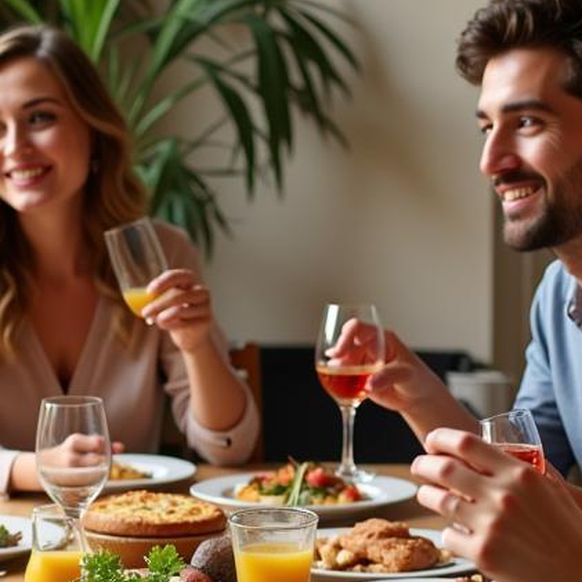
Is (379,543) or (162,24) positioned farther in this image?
(162,24)

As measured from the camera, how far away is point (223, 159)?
199 inches

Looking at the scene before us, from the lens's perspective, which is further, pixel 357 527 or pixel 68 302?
pixel 68 302

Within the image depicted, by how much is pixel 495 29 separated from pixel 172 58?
1837 mm

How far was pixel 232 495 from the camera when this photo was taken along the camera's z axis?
8.96ft

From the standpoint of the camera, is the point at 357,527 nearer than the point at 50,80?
Yes

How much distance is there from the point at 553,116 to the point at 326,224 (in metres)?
2.17

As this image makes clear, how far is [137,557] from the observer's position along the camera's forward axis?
7.27 feet

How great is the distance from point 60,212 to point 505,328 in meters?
2.13

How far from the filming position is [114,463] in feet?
9.52

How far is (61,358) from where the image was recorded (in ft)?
11.3

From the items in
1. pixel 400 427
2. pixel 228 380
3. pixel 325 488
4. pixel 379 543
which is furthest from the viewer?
pixel 400 427

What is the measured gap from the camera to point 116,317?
11.2 feet

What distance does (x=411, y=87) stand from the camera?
197 inches

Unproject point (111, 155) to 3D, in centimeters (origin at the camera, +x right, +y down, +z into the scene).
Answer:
(-40, -30, 358)

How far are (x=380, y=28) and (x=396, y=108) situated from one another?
25 cm

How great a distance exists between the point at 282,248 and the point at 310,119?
41cm

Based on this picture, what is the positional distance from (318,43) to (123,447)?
1920mm

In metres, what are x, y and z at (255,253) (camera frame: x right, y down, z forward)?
(-0.11, -0.12, 5.05)

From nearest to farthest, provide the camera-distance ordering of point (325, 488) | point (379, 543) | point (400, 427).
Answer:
1. point (379, 543)
2. point (325, 488)
3. point (400, 427)

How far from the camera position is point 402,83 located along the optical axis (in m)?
5.00

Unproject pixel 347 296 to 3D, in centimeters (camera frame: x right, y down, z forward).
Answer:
(18, 2, 505)

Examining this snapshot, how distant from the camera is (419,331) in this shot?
199 inches
